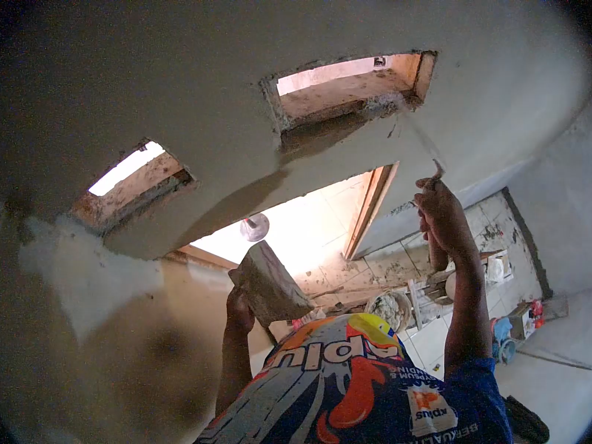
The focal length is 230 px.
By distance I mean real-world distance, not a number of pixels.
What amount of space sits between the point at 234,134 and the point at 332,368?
372mm

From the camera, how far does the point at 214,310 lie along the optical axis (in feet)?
2.782

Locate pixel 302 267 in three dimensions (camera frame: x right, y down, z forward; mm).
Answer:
(68, 490, 2405)

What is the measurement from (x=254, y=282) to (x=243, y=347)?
0.158 meters

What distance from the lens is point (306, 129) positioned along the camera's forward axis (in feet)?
1.380

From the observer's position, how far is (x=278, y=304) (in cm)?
50.9

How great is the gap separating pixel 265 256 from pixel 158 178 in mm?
321

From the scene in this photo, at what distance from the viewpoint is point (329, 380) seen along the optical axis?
0.225 meters

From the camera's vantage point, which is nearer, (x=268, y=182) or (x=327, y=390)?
(x=327, y=390)

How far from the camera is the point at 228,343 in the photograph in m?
0.434

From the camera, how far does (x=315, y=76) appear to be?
160.9 cm

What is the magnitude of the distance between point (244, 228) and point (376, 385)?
2.382 meters

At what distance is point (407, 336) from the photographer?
1.839 meters

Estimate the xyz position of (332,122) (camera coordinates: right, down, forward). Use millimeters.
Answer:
(73, -200, 422)

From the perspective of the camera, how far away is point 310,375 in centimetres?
24.2

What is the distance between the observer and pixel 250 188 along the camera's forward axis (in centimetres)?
49.8

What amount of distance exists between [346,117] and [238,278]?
0.433 meters

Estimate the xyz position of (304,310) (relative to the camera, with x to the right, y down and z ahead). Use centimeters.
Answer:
(2.1, 21.5, 52.5)

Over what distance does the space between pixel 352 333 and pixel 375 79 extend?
20.62 inches
